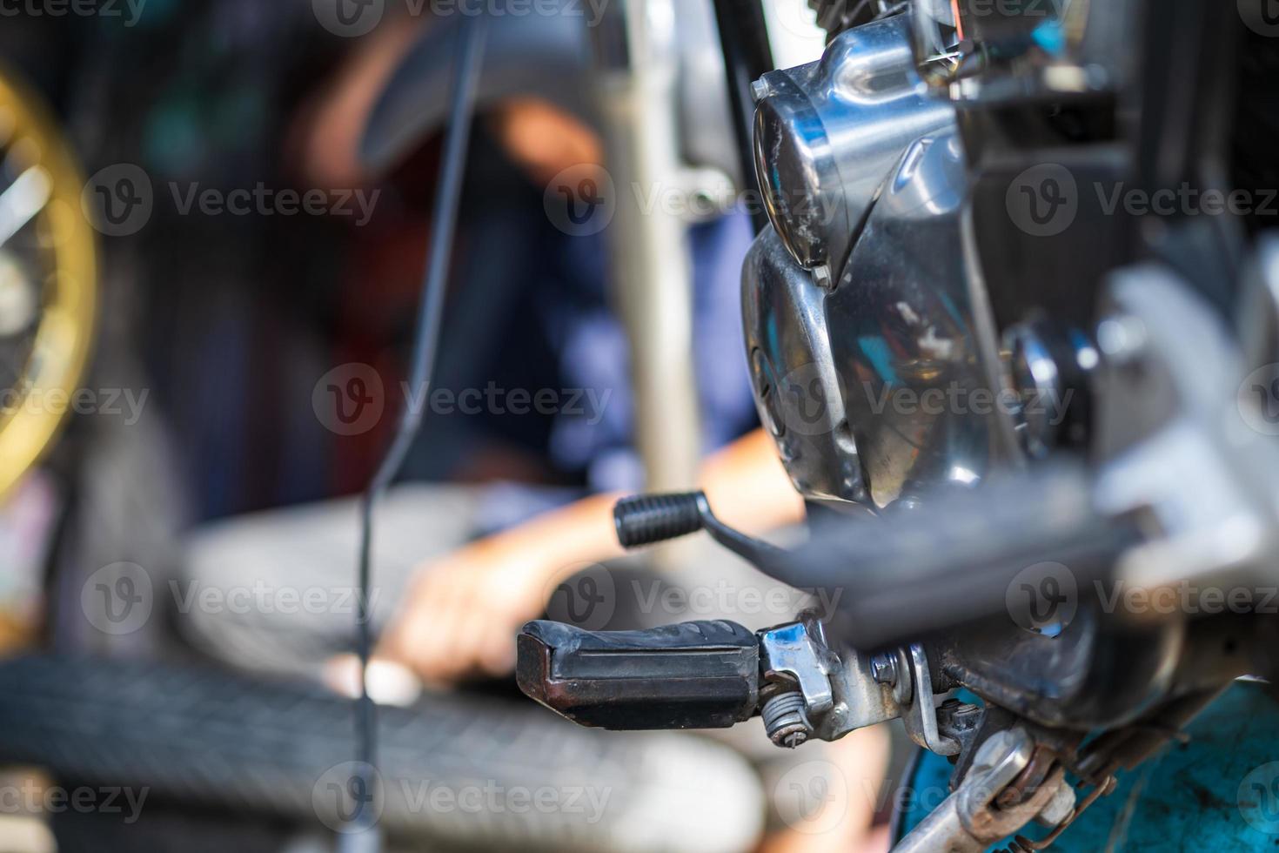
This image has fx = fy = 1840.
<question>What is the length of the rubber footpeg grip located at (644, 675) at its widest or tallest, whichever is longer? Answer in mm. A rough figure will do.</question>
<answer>Roughly 99 mm.</answer>
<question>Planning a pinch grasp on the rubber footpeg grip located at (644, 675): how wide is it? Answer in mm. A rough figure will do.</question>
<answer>Roughly 39 mm.</answer>
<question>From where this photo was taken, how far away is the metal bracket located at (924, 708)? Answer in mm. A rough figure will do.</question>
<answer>Roughly 759 mm.</answer>
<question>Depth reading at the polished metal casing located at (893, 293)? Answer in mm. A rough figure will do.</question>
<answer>Roughly 743 mm.</answer>
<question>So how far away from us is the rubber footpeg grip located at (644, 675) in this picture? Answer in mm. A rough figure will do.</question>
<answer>Roughly 745 mm.</answer>
